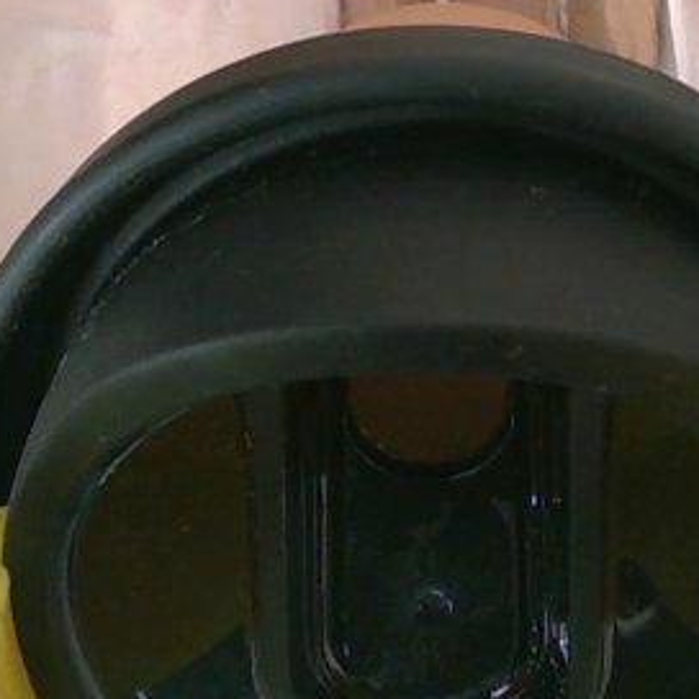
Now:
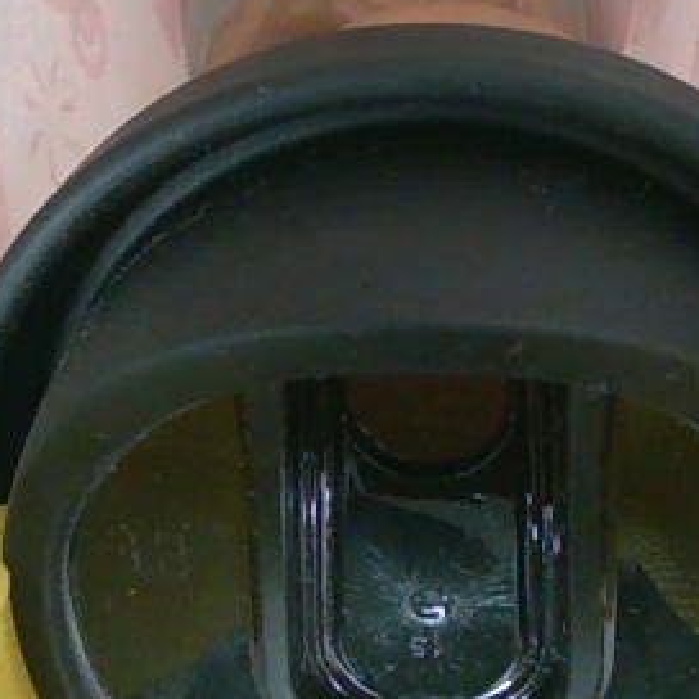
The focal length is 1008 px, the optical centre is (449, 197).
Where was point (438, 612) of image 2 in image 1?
moved
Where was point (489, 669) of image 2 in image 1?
moved
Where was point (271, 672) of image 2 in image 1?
moved
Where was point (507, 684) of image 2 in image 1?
moved
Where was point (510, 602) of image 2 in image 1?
moved
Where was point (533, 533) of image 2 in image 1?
moved
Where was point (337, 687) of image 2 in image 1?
moved
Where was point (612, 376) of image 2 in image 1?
on the gripper
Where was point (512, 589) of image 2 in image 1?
moved
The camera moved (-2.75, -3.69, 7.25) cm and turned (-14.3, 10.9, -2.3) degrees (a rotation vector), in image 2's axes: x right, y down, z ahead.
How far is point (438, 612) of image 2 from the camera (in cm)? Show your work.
Match in image 1: it moved, so can't triangulate
Depth by eye ≈ 8.4 cm
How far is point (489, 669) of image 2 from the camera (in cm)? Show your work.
Match in image 1: it moved, so can't triangulate
Depth by eye ≈ 8.4 cm
